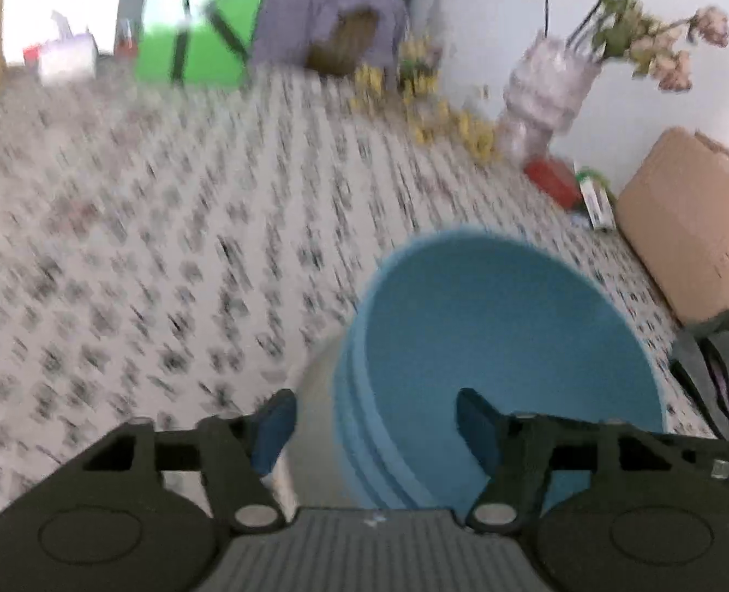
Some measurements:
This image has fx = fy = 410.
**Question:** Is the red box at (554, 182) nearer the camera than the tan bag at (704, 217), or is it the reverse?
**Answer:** tan bag

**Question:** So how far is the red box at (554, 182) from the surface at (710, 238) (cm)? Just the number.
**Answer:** 30.1

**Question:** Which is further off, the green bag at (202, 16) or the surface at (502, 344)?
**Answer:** green bag at (202, 16)

